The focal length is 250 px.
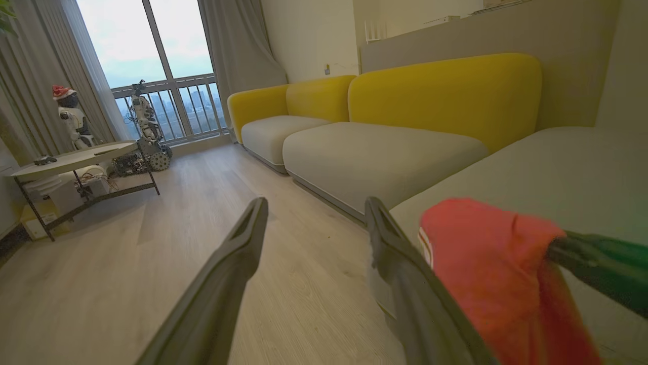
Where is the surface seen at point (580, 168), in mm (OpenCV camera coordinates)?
(687, -14, 625)

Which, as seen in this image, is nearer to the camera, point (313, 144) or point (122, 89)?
point (313, 144)

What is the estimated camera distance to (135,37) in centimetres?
285.9

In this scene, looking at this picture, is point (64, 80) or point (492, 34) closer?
point (492, 34)

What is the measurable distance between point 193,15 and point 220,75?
77.8 centimetres

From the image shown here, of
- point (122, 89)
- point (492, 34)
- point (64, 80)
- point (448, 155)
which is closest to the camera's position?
point (448, 155)

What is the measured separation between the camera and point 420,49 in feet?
5.16

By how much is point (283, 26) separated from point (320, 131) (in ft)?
7.09

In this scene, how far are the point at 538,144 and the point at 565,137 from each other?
0.14 metres

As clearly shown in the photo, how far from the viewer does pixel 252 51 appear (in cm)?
326.9

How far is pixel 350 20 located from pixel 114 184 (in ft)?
9.13

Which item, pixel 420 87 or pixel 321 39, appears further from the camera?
pixel 321 39

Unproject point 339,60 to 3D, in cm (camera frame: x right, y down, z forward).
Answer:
(16.9, -107.2, 232.4)

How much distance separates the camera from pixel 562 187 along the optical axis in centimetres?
55.3

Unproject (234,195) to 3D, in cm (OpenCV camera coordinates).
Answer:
(-62.7, 15.4, 177.8)

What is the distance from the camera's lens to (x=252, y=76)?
10.925 feet

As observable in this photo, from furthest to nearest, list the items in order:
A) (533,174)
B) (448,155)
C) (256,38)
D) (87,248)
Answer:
(256,38)
(87,248)
(448,155)
(533,174)

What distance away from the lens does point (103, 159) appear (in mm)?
1562

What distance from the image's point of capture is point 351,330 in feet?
2.34

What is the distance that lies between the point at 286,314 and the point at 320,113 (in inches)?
70.72

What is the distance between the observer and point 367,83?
66.69 inches

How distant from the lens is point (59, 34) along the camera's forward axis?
2.34 metres

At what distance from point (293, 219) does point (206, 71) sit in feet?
9.55
